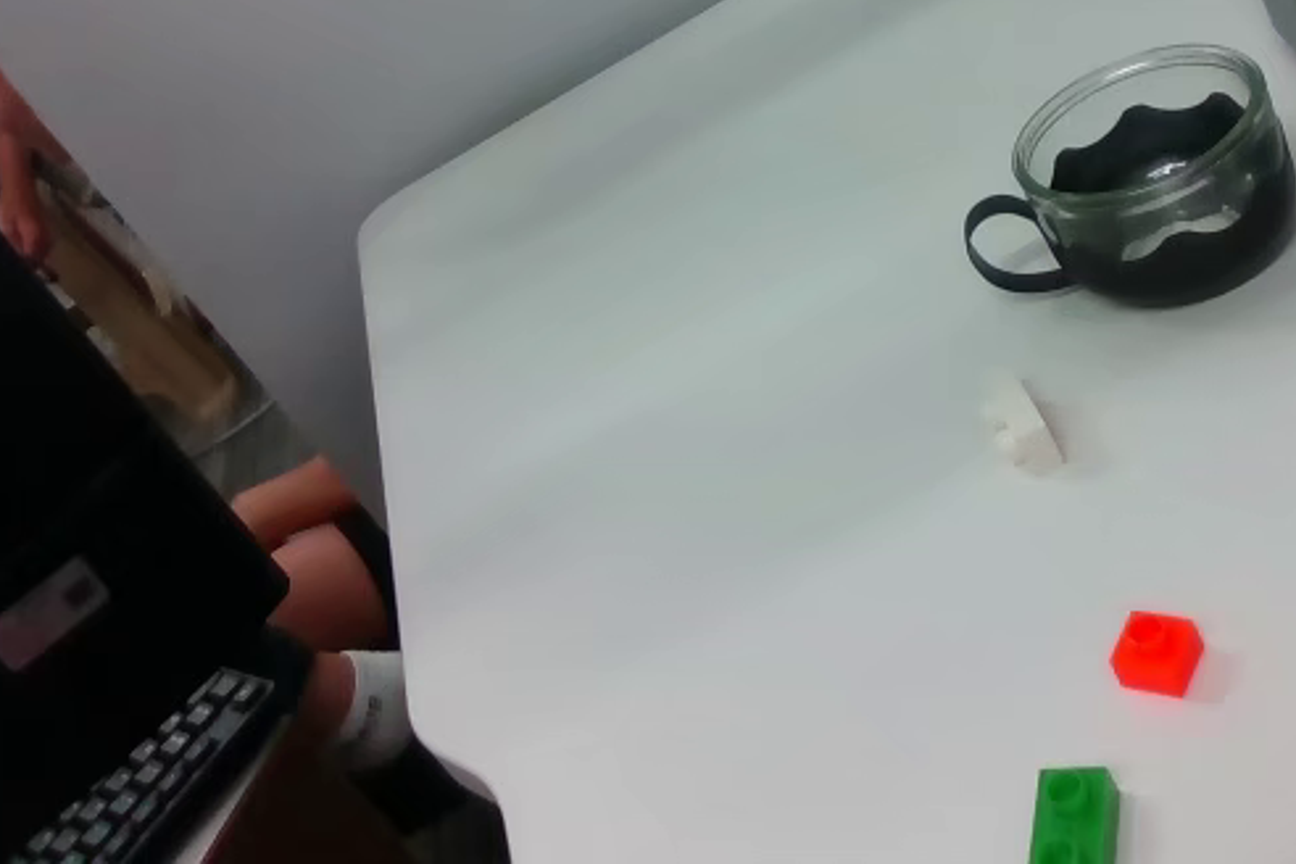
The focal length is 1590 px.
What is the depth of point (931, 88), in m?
0.65
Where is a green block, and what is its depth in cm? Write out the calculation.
Position in the image: (1073, 796)
Edge pixels: (1036, 815), (1118, 815)
Size in the image = 1118 - 1036 = 82 px
Actual size: about 1.7 cm
Distance from the camera = focal length * actual size / size in the image = 1590 * 1.7 / 82 = 33.0 cm
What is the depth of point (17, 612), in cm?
69.2
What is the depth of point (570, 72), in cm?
83.5
